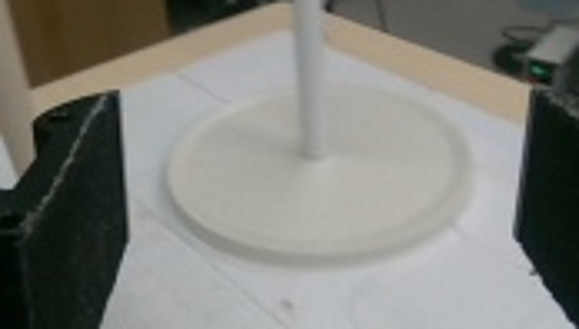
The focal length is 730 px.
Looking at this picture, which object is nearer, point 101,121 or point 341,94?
point 101,121

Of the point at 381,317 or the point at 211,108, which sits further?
the point at 211,108

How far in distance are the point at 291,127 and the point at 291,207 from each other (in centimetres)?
9.6

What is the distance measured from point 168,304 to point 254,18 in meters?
0.466

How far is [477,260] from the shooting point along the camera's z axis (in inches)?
16.64

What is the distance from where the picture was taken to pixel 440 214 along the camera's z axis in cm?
44.3

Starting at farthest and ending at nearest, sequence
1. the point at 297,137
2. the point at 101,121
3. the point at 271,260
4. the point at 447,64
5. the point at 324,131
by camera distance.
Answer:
the point at 447,64 → the point at 297,137 → the point at 324,131 → the point at 271,260 → the point at 101,121

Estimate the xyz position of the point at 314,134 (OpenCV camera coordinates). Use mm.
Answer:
(16, -21, 489)

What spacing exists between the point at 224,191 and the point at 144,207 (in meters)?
0.055

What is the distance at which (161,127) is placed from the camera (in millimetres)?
567

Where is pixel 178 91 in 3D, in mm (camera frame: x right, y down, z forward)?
(-97, -64, 621)

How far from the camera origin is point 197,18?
240.5 centimetres

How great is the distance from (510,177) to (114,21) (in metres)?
1.676

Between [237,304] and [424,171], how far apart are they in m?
0.157

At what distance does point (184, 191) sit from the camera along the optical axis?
0.477 metres

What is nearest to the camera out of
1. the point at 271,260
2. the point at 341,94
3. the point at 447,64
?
the point at 271,260

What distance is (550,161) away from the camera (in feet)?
0.311

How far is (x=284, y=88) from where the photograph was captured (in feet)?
1.948

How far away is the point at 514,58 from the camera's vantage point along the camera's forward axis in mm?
2139

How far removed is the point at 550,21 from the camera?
2.399 metres

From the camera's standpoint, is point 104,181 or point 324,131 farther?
point 324,131

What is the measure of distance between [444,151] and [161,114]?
231mm

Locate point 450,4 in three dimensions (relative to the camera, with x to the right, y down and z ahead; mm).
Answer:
(569, -568, 2567)
